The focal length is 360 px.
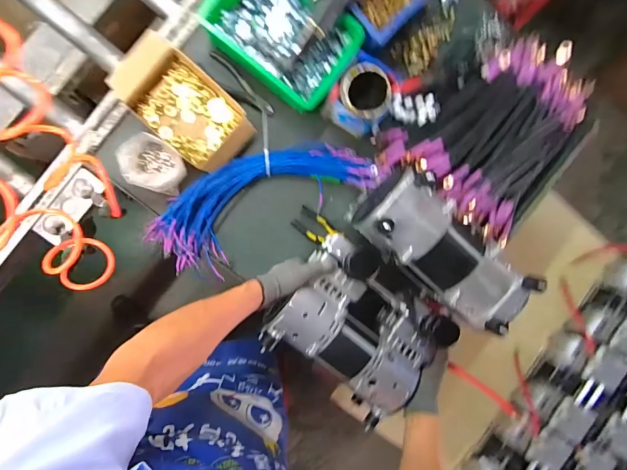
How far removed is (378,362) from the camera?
64.3 cm

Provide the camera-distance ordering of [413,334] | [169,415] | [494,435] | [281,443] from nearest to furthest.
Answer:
1. [169,415]
2. [281,443]
3. [413,334]
4. [494,435]

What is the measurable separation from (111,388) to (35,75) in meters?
0.898

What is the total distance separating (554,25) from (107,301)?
2.004 metres

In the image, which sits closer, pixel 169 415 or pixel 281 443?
pixel 169 415

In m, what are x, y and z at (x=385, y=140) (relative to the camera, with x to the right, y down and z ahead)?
(0.146, -0.191, 0.762)

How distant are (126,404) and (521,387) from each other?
1.402 m

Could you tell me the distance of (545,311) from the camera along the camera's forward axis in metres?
1.314

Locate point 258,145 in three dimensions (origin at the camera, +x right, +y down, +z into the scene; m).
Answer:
(-0.108, -0.170, 0.706)

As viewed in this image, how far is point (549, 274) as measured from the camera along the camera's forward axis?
129.8 cm

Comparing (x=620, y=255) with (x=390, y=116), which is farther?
(x=620, y=255)

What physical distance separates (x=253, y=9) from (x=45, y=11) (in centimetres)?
37.8

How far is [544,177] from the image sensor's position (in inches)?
32.34

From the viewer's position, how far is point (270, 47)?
0.705m

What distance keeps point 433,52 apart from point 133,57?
587mm

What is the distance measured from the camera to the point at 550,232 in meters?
1.267

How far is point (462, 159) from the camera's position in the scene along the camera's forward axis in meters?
0.757

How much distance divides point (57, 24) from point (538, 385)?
5.277 ft

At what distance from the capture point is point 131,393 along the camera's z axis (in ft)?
1.015

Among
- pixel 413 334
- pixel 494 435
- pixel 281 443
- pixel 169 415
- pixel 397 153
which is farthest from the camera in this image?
pixel 494 435

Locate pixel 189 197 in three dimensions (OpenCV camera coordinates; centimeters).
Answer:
(-23.3, -6.8, 66.6)

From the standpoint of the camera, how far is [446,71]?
78.4cm

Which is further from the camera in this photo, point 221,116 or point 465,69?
point 465,69
